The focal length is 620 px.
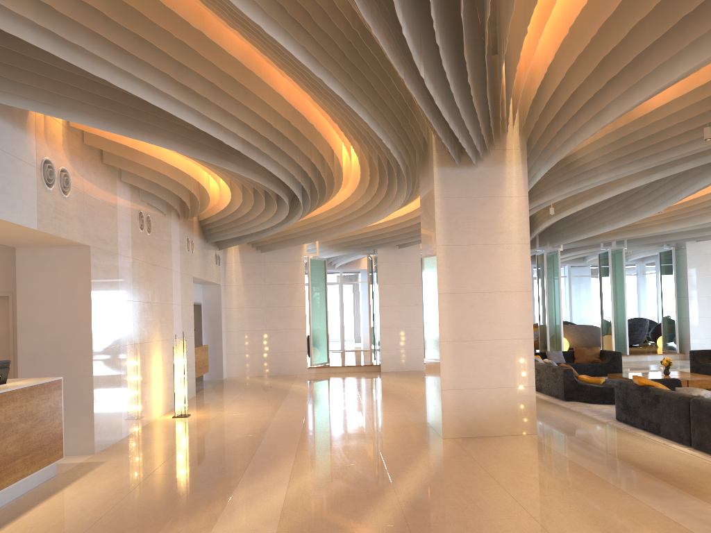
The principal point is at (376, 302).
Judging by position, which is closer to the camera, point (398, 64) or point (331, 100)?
point (398, 64)

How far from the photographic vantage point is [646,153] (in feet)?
26.4

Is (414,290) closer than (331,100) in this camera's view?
No

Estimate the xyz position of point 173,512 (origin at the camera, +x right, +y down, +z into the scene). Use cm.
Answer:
(-172, 179, 523)

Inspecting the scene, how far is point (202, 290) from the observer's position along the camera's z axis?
55.4 ft

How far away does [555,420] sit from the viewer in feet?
29.5

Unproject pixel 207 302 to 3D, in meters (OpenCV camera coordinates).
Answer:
(-4.65, 0.02, 16.89)

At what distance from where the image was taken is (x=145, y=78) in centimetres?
501

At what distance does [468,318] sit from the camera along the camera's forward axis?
8011 millimetres

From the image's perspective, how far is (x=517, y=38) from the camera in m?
5.70

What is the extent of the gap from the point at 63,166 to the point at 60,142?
27cm

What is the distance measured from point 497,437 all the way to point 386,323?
32.1 feet

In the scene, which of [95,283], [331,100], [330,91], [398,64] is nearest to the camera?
[398,64]

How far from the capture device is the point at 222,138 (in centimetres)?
647

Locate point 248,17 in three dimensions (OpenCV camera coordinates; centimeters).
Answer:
(-85, -188, 406)

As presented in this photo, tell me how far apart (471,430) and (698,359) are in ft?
28.1

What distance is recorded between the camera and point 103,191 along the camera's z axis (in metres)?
8.19

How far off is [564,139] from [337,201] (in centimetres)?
624

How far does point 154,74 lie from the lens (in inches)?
202

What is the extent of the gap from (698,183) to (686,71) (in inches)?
213

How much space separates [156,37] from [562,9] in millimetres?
3348

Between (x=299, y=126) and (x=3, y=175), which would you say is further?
(x=299, y=126)

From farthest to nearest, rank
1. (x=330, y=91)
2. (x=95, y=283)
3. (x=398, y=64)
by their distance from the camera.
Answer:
(x=95, y=283) > (x=330, y=91) > (x=398, y=64)
